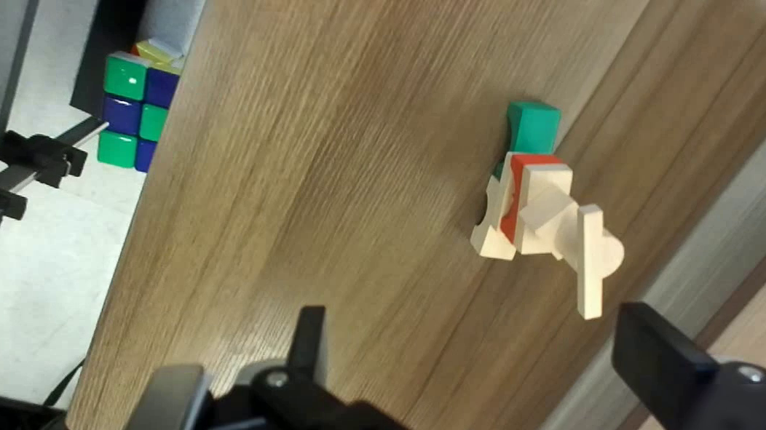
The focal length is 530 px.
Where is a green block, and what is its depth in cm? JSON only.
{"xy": [534, 127], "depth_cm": 39.3}
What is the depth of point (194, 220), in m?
0.41
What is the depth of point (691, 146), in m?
0.45
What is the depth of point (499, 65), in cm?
39.8
